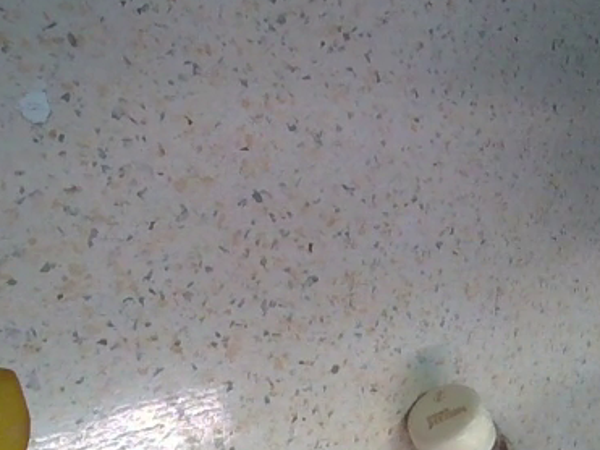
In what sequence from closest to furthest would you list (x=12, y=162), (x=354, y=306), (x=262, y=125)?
1. (x=12, y=162)
2. (x=262, y=125)
3. (x=354, y=306)

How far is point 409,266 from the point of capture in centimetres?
25.5

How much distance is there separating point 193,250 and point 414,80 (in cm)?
11.4

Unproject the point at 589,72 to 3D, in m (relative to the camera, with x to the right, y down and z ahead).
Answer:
(0.160, -0.084, 0.335)

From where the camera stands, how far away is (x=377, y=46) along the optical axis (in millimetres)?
230

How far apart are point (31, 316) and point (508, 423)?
24.2cm

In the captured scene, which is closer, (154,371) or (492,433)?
(154,371)

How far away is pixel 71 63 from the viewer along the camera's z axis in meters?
0.161

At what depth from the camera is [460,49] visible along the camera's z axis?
10.26 inches

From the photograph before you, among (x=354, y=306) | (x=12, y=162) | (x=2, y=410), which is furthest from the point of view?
(x=354, y=306)

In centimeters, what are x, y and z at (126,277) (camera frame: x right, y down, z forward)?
(-4.8, 1.4, 17.8)

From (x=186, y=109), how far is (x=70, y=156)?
36mm

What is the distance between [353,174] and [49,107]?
0.109m

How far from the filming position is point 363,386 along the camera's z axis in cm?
24.5

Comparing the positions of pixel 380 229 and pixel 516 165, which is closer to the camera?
pixel 380 229

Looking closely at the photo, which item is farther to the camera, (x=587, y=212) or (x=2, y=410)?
(x=587, y=212)

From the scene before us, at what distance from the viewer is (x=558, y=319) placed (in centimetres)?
33.8

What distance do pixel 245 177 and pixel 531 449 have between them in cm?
23.4

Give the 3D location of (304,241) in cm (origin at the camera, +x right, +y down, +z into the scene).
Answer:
(0.2, 0.6, 21.8)

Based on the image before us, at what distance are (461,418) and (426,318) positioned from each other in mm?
42

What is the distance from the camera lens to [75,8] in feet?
0.524

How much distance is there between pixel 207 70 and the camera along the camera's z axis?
18.6 cm

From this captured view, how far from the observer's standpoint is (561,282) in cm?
33.7
